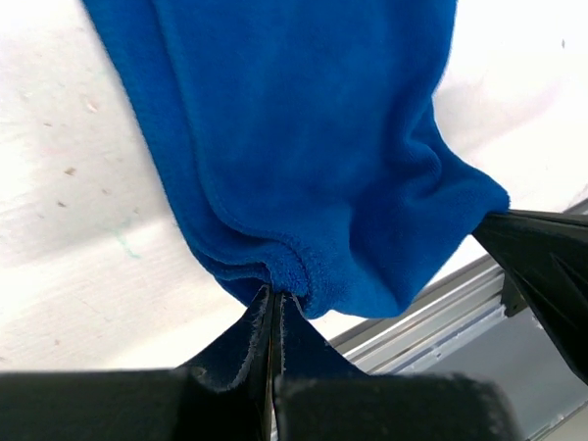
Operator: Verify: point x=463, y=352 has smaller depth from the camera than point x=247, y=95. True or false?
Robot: False.
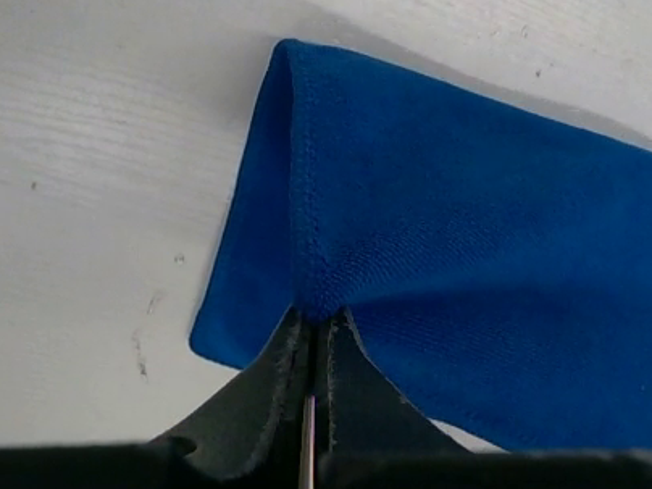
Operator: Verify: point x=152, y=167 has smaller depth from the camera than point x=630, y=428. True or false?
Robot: True.
